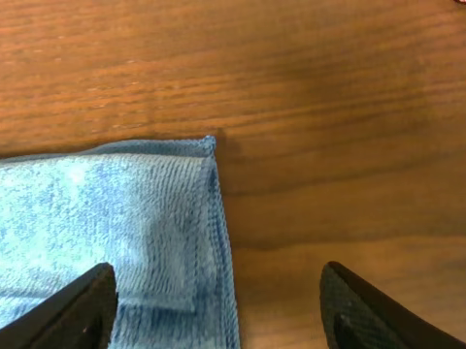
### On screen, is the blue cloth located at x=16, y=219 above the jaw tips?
yes

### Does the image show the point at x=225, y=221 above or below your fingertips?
above

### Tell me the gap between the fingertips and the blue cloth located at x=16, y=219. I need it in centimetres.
approx. 9.0 cm

